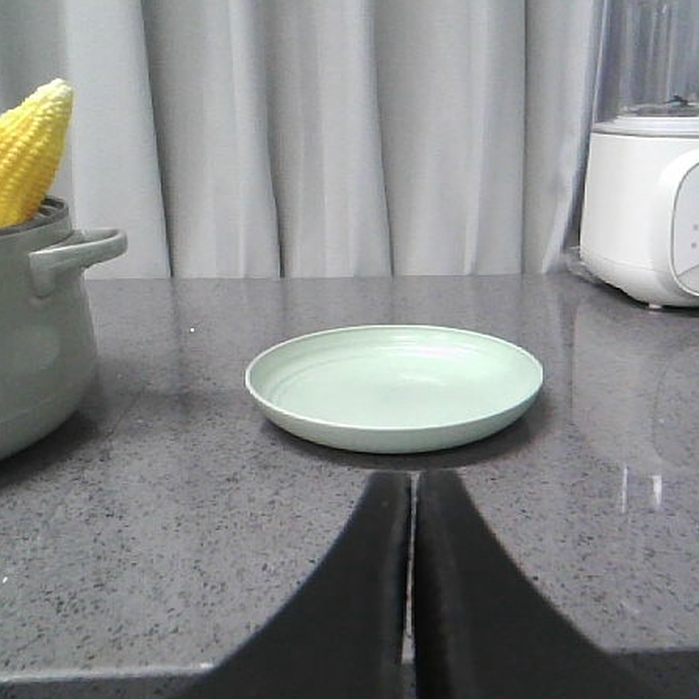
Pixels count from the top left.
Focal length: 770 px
Which way to the cream plate @ (379,388) from the tool tip, left or right?

left

If we only count the gripper's forward direction, how far is the cream plate @ (379,388) from the fingertips in inches? Number only.

14.9

How far left or right should I steer the arm to line up with the pot @ (3,326) in inches? Number only. Use signs: + is right.

-8.1

